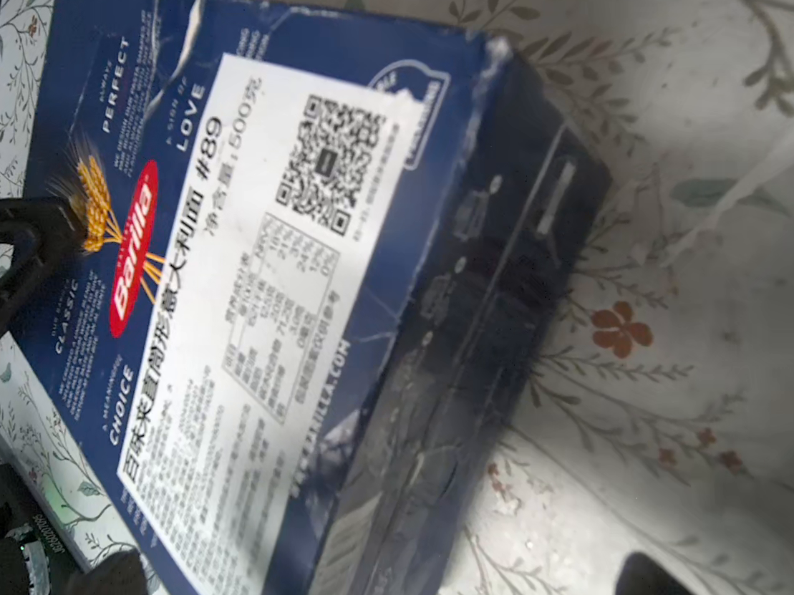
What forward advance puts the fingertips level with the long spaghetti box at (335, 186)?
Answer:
0.030 m
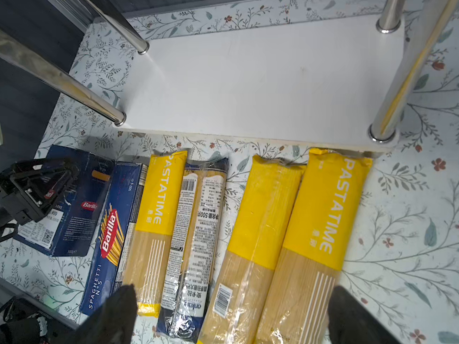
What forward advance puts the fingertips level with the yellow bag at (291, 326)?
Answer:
0.126 m
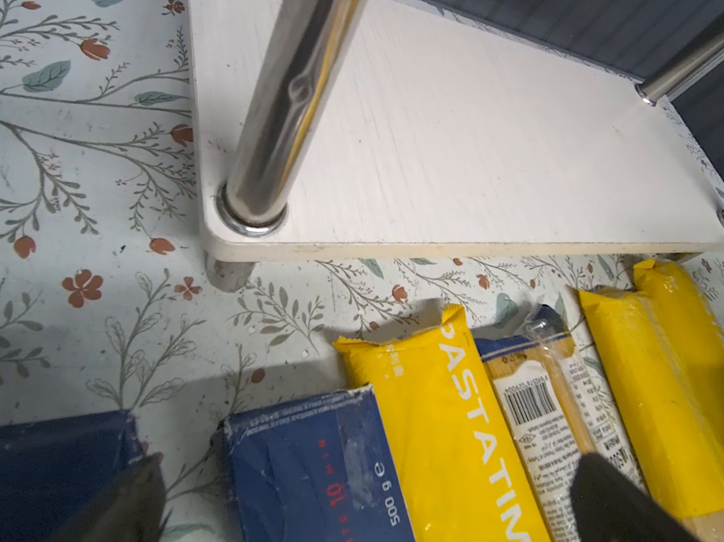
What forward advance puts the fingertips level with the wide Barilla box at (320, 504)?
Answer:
0.042 m
